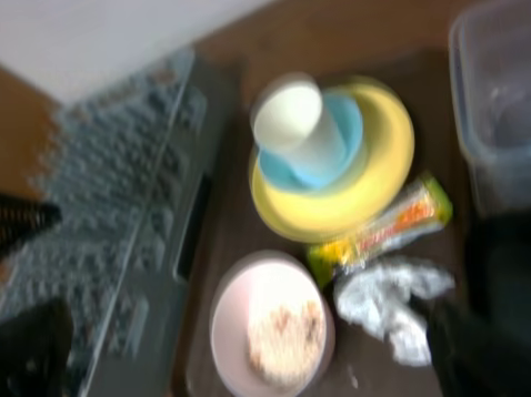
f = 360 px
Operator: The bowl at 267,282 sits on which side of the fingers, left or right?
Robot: The answer is right.
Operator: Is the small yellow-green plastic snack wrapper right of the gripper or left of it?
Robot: Right.
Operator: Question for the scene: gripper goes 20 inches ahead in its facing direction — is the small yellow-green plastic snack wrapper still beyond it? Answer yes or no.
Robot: no
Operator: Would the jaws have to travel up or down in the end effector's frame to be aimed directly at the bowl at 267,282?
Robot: Shift down.
